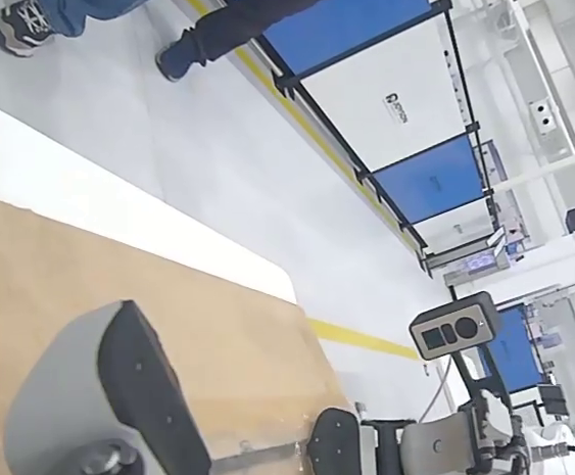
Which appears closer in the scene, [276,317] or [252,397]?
[252,397]

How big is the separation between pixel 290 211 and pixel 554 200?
3.580m

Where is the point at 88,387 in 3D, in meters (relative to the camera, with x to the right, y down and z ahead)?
(-0.033, 0.025, 0.085)

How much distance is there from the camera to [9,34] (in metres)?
1.425

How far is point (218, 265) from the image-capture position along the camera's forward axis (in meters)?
0.649

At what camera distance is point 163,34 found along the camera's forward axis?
222.3cm

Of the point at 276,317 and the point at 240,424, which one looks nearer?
the point at 240,424

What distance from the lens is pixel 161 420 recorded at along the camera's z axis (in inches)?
3.79

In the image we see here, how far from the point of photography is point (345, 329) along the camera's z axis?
273.2cm

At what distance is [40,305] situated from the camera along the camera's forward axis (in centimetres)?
20.7

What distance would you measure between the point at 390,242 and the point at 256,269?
3803mm

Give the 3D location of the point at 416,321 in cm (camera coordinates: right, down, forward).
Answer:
(10.1, 6.5, 37.4)

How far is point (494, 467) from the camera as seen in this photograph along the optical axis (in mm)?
287

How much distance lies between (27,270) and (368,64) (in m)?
3.254

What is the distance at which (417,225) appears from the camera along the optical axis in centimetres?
503.7

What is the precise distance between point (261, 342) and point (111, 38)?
5.921 ft

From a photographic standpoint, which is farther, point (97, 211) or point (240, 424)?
point (97, 211)

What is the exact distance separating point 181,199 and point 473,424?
1.652 meters

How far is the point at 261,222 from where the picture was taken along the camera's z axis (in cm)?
235.5

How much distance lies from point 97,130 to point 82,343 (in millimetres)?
1634

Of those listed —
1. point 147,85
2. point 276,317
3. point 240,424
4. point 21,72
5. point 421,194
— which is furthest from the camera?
point 421,194

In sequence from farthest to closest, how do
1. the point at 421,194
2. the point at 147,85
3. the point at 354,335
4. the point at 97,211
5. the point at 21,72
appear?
the point at 421,194 > the point at 354,335 > the point at 147,85 > the point at 21,72 > the point at 97,211

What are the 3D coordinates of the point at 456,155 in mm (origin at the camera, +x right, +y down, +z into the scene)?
(1417, -705, 4089)
